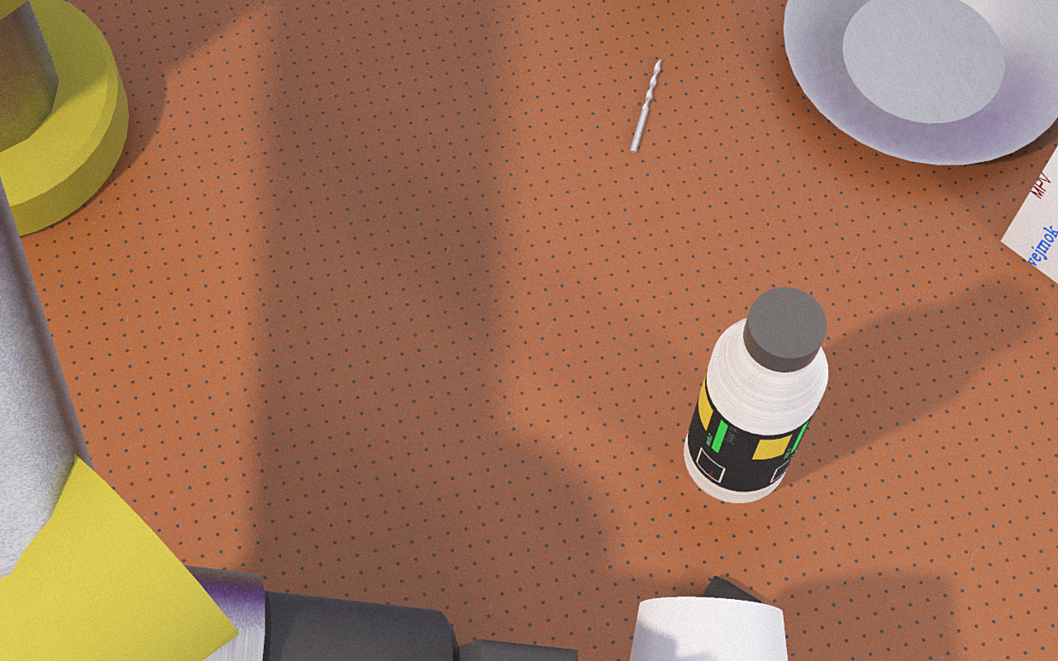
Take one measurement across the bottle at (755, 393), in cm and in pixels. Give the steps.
Actual span ~ 4.5 cm
Opposite edges: (705, 376), (813, 413)
Apparent span = sqrt((813 - 705)**2 + (413 - 376)**2) = 114 px
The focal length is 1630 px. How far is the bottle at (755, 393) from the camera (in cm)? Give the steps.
Distance = focal length * actual span / apparent span = 1630 * 4.5 / 114 = 64.3 cm
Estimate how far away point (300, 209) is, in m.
0.789
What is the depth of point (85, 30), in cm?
78.8
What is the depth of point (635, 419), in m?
0.747
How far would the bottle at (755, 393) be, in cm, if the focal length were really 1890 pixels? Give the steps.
Distance = focal length * actual span / apparent span = 1890 * 4.5 / 114 = 74.6 cm
